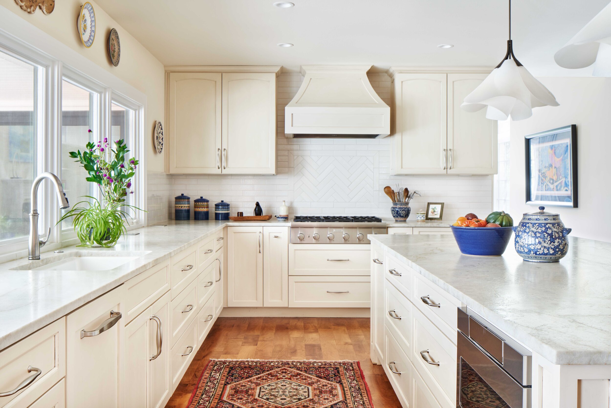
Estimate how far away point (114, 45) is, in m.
2.891
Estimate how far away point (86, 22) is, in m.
2.531
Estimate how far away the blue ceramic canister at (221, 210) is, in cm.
423.4
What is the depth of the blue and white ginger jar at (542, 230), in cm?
168.5
